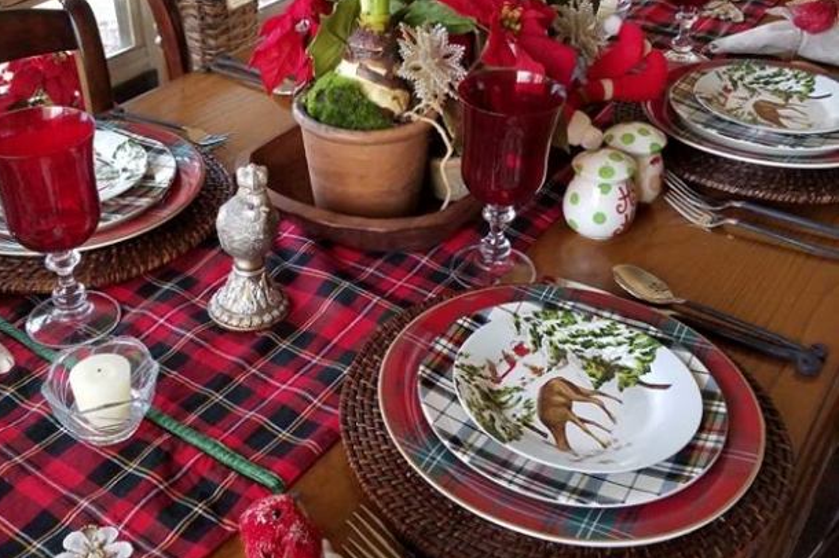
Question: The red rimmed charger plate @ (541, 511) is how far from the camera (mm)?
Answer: I'd estimate 979 millimetres.

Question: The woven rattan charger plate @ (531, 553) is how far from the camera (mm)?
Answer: I'd estimate 958 millimetres.

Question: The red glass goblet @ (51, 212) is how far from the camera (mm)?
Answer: I'd estimate 1152 millimetres.

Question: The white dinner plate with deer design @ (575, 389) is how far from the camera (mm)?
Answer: I'd estimate 1095 millimetres.

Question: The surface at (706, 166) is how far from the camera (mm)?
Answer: I'd estimate 1437 millimetres.

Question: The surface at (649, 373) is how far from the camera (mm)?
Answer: I'd estimate 1100 millimetres.

